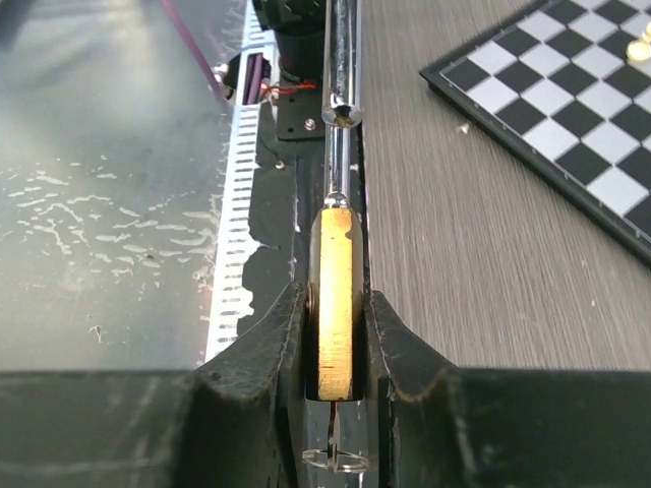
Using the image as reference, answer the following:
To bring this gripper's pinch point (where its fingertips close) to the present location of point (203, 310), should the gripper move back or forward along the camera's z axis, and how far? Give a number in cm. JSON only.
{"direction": "forward", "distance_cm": 21.5}

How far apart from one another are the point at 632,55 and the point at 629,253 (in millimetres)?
206

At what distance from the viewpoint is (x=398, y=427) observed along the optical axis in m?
0.05

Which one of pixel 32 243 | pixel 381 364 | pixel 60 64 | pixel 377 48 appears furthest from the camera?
pixel 60 64

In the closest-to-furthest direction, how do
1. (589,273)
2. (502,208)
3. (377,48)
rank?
(589,273), (502,208), (377,48)

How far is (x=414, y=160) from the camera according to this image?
41.0cm

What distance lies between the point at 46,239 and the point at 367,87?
1.128 feet

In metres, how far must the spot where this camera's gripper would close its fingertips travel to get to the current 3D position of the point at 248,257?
0.24

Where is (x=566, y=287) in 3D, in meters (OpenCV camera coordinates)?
(0.190, 0.034, 0.337)

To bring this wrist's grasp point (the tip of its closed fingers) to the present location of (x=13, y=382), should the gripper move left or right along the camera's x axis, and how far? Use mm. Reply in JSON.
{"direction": "left", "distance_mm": 29}

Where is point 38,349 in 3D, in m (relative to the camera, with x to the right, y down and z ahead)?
(-0.233, 0.086, 0.366)

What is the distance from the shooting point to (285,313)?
11.4 cm

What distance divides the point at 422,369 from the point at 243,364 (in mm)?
32

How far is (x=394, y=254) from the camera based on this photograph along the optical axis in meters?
0.37

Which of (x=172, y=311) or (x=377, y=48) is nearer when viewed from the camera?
(x=172, y=311)

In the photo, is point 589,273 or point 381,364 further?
point 589,273

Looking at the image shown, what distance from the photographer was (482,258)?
356mm

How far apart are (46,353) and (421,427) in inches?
15.86

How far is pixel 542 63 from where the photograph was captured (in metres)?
0.42

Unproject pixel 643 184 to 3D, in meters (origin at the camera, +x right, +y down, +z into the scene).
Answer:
(0.262, -0.049, 0.347)

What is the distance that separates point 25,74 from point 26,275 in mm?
274

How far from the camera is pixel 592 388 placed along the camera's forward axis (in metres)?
0.03

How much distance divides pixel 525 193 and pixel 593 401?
1.261 feet

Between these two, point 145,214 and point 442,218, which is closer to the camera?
point 442,218

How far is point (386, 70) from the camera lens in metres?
0.47

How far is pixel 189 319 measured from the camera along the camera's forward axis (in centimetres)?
36.2

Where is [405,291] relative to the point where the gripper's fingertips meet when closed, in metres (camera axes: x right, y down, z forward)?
(0.060, 0.021, 0.203)
